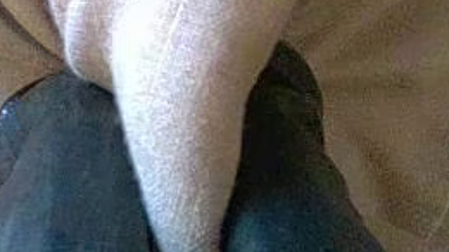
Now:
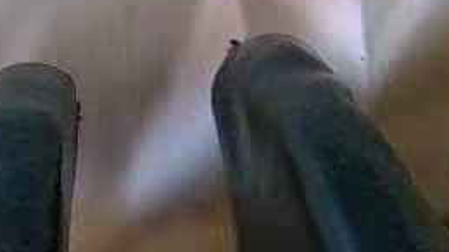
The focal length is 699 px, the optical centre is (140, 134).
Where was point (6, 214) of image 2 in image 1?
on the gripper
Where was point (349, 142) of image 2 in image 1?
on the gripper
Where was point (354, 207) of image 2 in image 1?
on the gripper
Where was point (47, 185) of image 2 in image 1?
on the gripper
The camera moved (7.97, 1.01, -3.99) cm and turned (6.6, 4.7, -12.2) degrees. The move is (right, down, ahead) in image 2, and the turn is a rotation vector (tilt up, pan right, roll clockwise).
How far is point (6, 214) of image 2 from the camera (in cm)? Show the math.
Same point in image 1: it moves with the camera, so can't triangulate
Depth ≈ 6.1 cm
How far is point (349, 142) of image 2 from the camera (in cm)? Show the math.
Same point in image 1: it moves with the camera, so can't triangulate
Depth ≈ 6.7 cm
